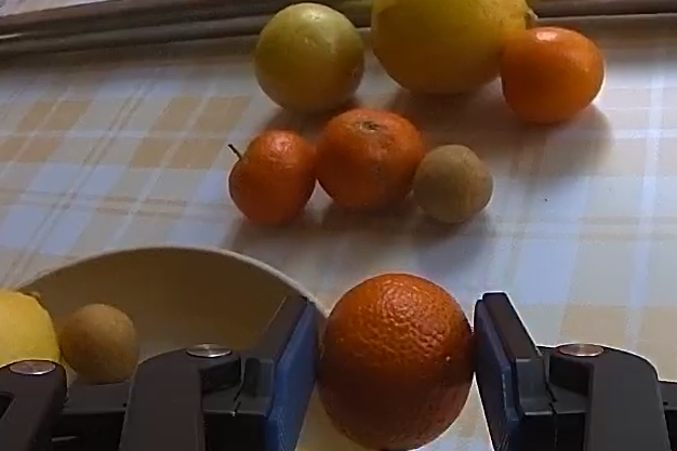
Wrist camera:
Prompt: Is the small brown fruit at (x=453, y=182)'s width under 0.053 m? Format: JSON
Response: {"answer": true}

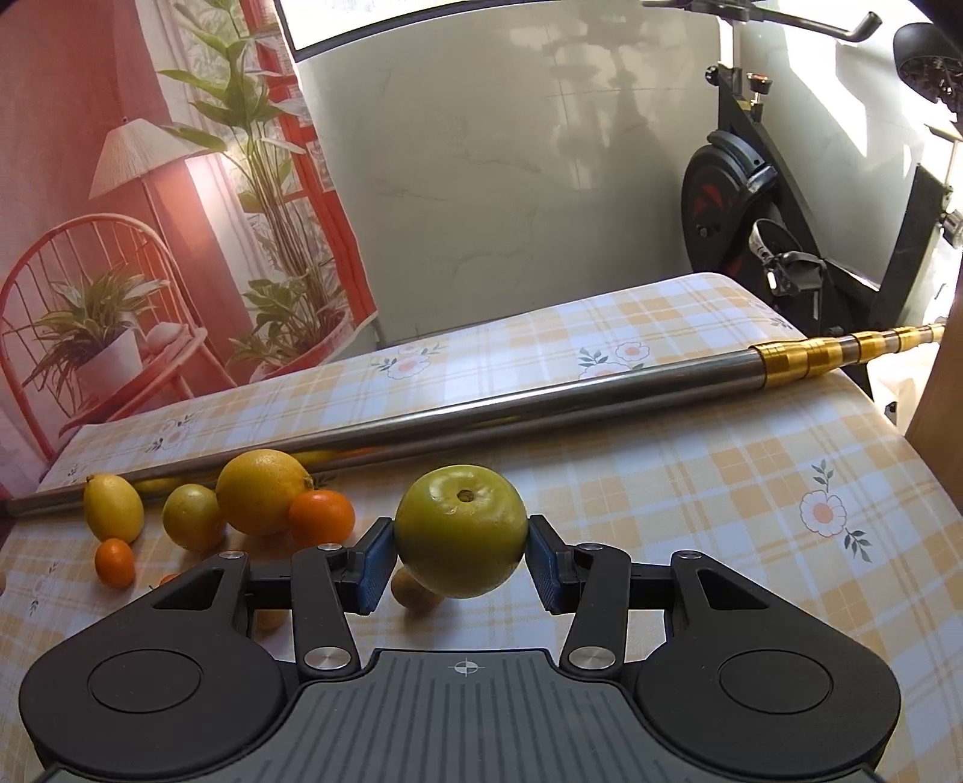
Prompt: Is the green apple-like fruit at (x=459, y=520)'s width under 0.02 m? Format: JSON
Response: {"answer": false}

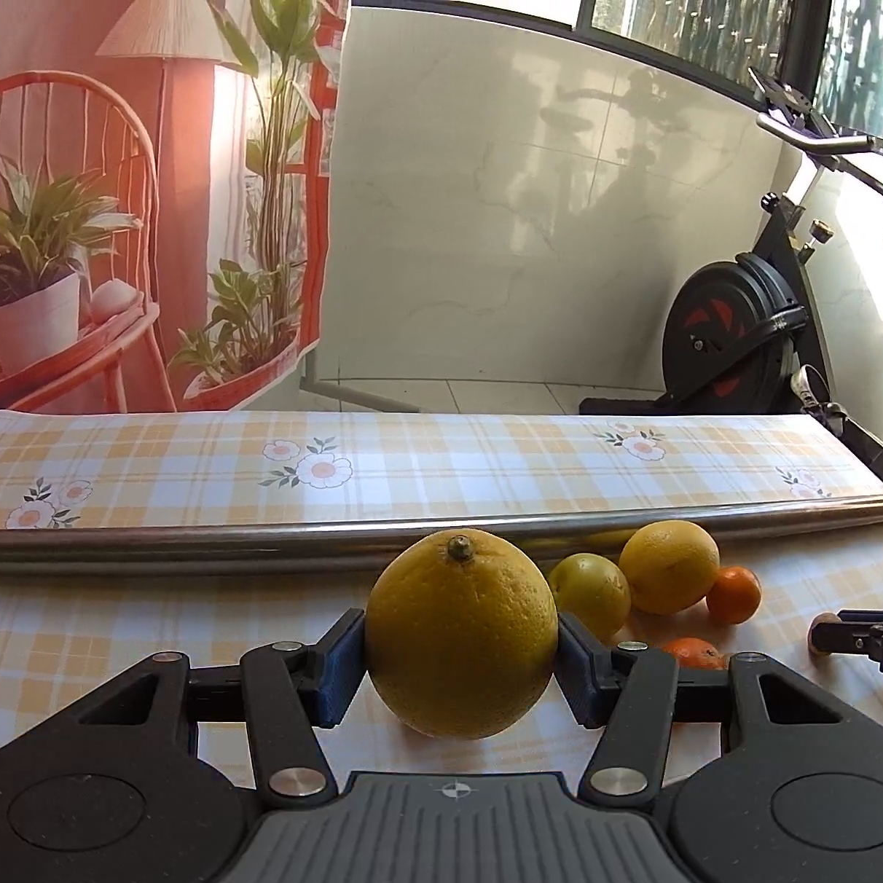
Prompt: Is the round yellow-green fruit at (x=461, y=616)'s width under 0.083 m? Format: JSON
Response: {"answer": true}

